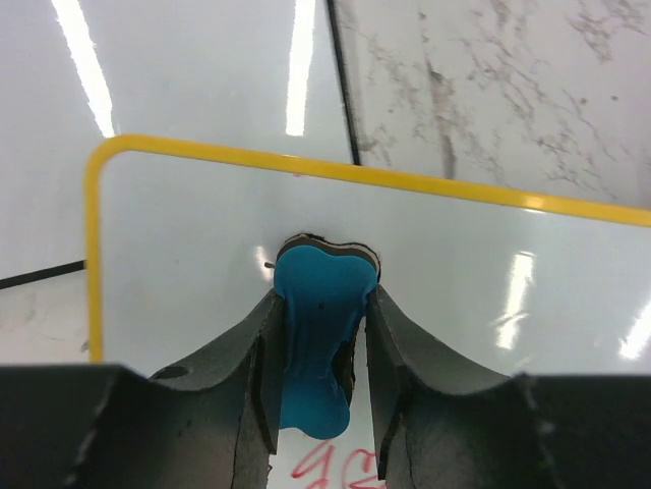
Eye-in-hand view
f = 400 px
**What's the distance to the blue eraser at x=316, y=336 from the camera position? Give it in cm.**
13.6 centimeters.

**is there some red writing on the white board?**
yes, there are some red marks near the bottom of the view.

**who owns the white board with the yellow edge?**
can't tell from the photo

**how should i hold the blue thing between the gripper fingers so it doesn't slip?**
grip it firmly by the narrower middle on both sides.

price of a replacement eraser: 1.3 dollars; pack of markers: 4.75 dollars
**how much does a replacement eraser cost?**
1.3 dollars

